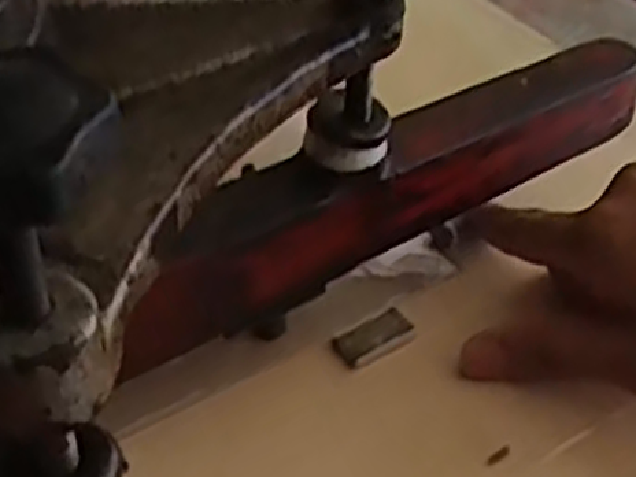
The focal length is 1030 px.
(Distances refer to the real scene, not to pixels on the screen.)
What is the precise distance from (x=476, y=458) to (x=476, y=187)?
0.288 ft

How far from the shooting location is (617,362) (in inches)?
12.14

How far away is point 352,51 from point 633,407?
14.3 centimetres

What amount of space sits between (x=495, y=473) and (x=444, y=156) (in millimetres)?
97

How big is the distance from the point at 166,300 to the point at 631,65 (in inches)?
7.66

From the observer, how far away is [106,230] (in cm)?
20.3

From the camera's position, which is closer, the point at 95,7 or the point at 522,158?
the point at 95,7

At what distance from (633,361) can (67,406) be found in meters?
0.188

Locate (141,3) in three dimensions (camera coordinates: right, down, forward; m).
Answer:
(-0.039, -0.052, 0.229)

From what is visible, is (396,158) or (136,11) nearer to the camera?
(136,11)

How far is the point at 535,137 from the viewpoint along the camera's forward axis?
0.340 metres

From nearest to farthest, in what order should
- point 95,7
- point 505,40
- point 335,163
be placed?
1. point 95,7
2. point 335,163
3. point 505,40

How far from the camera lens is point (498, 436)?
31.2 centimetres

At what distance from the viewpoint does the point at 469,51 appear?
494 millimetres

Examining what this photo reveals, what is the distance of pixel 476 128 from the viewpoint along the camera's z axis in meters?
0.324

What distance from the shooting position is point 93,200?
209 millimetres

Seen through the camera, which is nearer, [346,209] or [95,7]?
[95,7]

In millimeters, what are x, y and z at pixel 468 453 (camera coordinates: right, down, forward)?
(45, 65, 309)

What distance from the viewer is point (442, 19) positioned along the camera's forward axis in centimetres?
50.6

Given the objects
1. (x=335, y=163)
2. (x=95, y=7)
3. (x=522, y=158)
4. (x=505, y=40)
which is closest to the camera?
(x=95, y=7)

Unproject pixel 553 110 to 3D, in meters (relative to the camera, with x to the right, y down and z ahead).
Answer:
(0.077, -0.042, 0.336)

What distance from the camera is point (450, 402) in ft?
1.056
